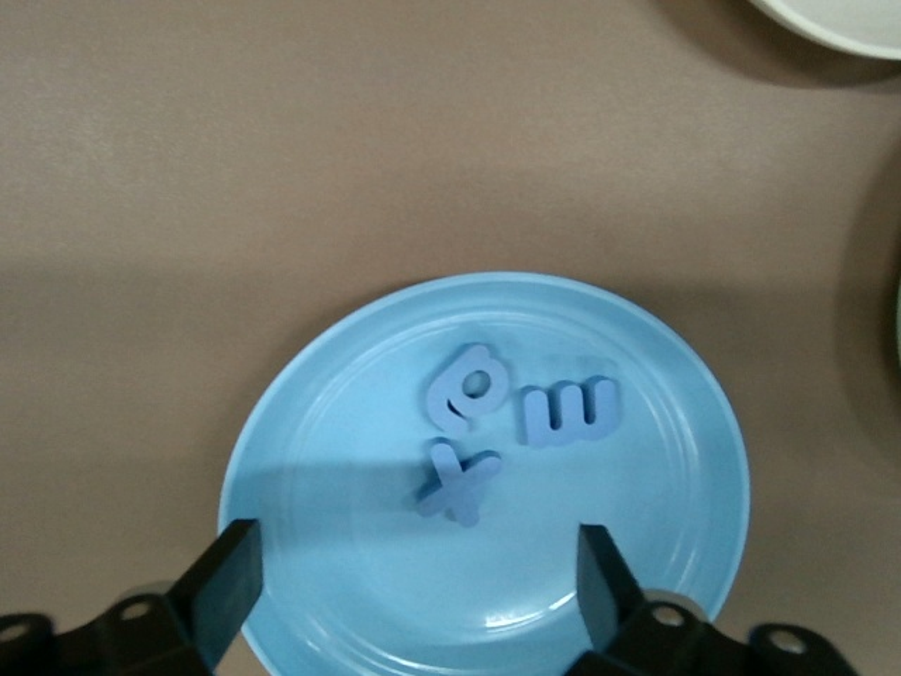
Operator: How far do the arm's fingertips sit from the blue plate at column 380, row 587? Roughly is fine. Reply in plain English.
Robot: 3 inches from the fingertips.
